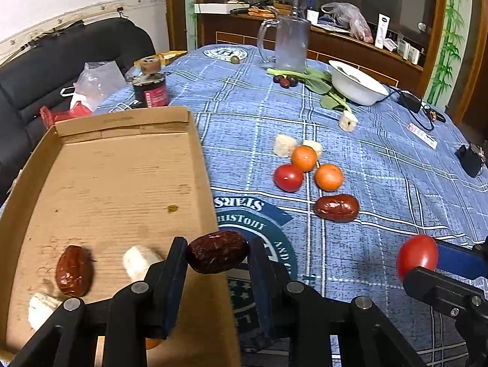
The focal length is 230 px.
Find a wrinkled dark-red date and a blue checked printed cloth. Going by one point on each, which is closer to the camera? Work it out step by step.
Wrinkled dark-red date: pixel (218, 251), depth ≈ 11.0 cm
Blue checked printed cloth: pixel (411, 188), depth ≈ 23.6 cm
Compare the depths: 11.0 < 23.6
Answer: wrinkled dark-red date
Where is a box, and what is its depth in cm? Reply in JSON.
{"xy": [101, 182], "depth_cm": 24.1}
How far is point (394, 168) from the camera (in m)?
0.26
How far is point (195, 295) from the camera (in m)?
0.16
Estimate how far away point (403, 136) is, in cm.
34.6
